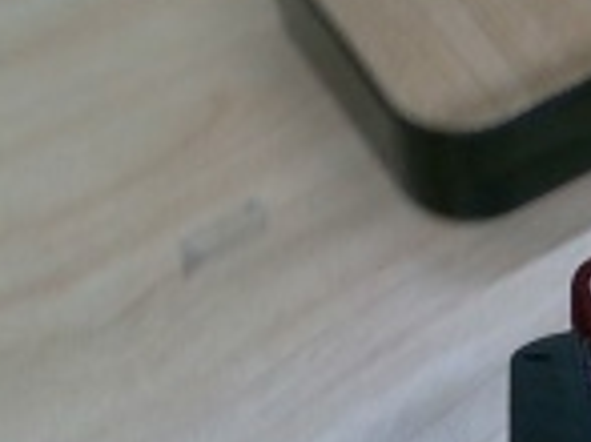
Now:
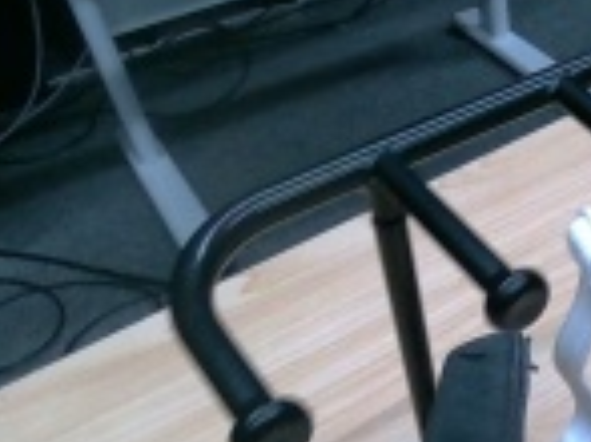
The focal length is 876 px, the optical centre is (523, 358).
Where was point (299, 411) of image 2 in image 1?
moved
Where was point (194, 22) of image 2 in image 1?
out of view
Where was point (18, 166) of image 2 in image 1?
out of view
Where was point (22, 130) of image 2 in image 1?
out of view
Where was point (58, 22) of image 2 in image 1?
out of view
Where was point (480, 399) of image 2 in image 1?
on the gripper
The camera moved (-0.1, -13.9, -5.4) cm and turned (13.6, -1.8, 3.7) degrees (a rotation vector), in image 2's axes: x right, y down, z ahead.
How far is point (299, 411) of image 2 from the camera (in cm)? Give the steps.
In image 1: it moved, so can't triangulate
Depth by eye: about 13.5 cm
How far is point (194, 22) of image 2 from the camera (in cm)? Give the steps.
In image 1: out of view, so can't triangulate
Depth by eye: about 189.5 cm
